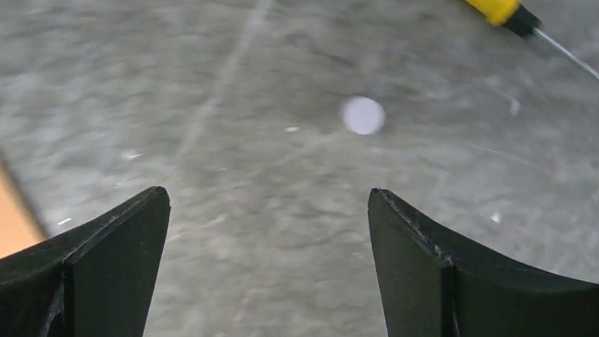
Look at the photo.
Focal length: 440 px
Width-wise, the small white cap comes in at 2.4 cm.
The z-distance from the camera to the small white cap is 25.7 cm.
